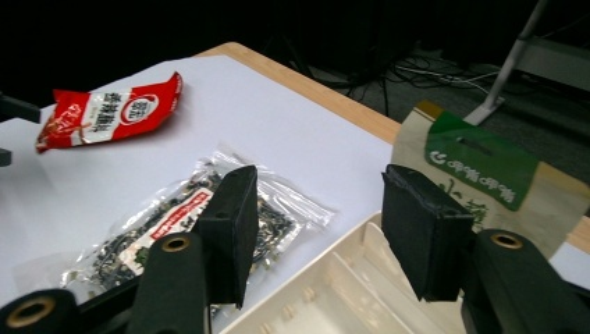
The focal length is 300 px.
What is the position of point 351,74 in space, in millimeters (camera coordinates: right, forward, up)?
(338, 1777, 552)

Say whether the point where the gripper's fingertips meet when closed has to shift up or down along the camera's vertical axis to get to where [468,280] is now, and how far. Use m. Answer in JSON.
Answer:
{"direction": "down", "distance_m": 0.018}

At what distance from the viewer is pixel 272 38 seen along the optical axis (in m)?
1.536

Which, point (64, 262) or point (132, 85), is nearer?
point (64, 262)

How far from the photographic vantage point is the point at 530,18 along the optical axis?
1223mm

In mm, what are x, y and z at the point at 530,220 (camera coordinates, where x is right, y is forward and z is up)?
(146, 184, -32)

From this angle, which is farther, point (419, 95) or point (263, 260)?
point (419, 95)

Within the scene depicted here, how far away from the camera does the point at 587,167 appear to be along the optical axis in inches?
50.29

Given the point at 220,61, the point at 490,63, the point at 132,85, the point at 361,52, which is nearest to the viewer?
the point at 132,85

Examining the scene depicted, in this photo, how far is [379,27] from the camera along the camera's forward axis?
62.52 inches

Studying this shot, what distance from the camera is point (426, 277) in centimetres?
7.4

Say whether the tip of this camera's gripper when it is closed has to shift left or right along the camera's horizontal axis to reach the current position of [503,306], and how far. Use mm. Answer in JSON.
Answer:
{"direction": "right", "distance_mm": 28}

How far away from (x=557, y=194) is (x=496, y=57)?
2090 millimetres

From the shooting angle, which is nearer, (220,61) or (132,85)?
(132,85)

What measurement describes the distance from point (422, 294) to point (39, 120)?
497 millimetres

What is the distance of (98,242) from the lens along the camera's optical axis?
0.341 m

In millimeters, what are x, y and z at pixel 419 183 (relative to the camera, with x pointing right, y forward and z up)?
(36, 87, -4)

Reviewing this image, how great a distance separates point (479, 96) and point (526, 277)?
1.931 meters

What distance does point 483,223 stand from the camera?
0.714ft

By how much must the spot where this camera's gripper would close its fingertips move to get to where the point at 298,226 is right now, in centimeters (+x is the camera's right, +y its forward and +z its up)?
(-0.4, 22.8, -5.7)

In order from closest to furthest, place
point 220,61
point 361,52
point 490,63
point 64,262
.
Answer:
1. point 64,262
2. point 220,61
3. point 361,52
4. point 490,63

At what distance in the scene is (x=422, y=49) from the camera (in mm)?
2061

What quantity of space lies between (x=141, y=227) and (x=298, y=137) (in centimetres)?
24.4

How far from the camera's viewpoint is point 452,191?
9.05 inches

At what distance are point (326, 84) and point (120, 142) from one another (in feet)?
4.771

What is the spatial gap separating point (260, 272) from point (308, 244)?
60 mm

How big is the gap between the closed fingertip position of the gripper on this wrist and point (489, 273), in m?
0.062
